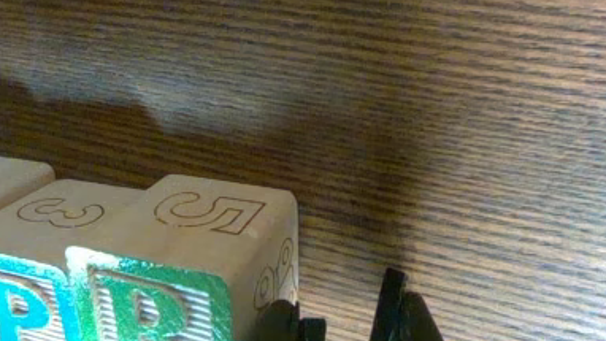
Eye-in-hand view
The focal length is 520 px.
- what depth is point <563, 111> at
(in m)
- 0.08 meters
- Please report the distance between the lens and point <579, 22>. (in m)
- 0.08 meters
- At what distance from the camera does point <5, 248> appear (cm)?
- 9 centimeters
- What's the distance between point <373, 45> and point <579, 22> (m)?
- 0.03 meters
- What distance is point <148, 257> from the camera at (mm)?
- 82 millimeters
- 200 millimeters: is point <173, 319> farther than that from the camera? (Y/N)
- N
